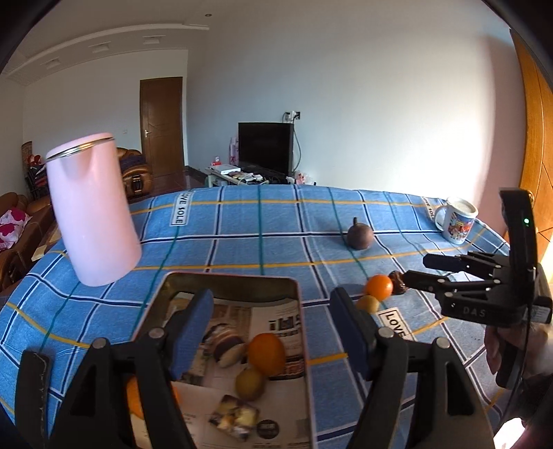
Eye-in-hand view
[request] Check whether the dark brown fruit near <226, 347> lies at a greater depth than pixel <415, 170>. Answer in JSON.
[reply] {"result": false}
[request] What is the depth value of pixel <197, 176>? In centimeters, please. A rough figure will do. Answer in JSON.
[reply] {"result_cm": 357}
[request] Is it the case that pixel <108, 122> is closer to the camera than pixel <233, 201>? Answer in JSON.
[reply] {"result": false}
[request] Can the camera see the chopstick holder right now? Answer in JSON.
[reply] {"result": false}
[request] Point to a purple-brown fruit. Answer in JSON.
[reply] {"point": [360, 237]}
